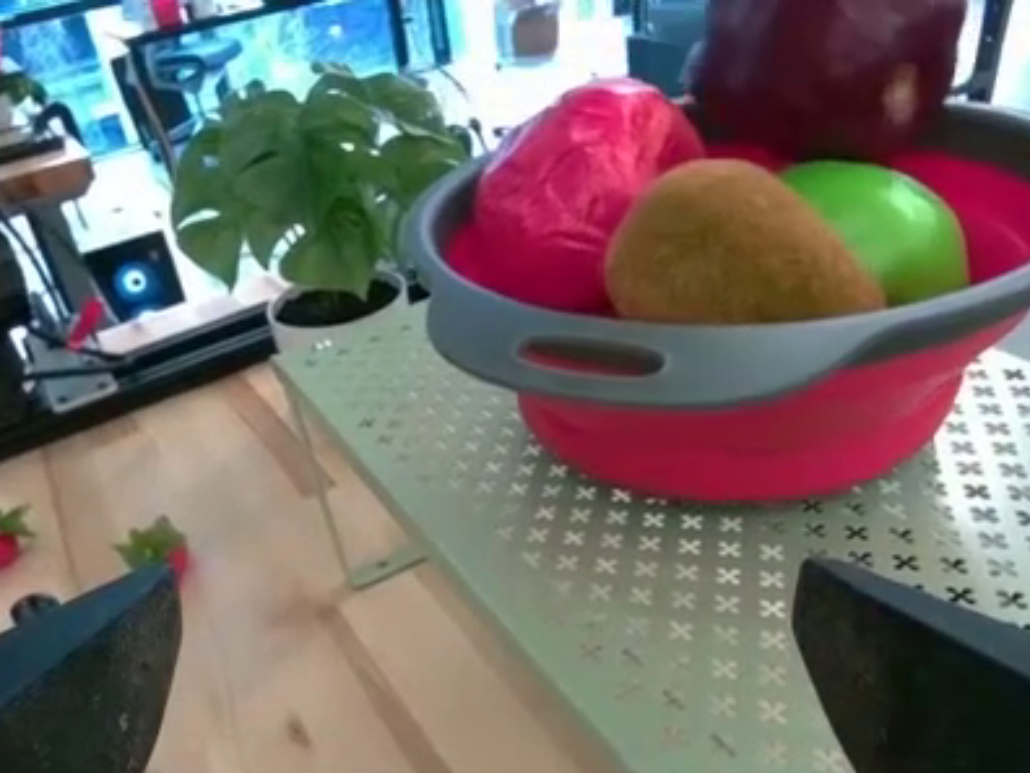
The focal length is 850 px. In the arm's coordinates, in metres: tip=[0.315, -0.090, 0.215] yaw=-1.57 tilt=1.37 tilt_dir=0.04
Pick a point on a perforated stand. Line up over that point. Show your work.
Perforated stand: at (695, 612)
Where the gripper would land: below the picture
Offset right in the picture ≈ 0.043 m
Offset up in the picture ≈ 0.086 m
Picture right, in the arm's axes = (cos(yaw), sin(yaw)) = (cos(-1.57), sin(-1.57)) = (0.001, -1.000)
Picture up, in the arm's axes = (-sin(yaw), cos(yaw)) = (1.000, 0.001)
Move = offset right × picture right + offset up × picture up = 0.043 × (0.001, -1.000) + 0.086 × (1.000, 0.001) = (0.086, -0.043) m
Target = tip + move = (0.315, -0.090) + (0.086, -0.043) = (0.401, -0.133) m
Length of the move = √(0.086² + (-0.043)²) = 0.096 m
Lined up before the move (within 0.02 m)? 0.096 ≥ 0.02, so no
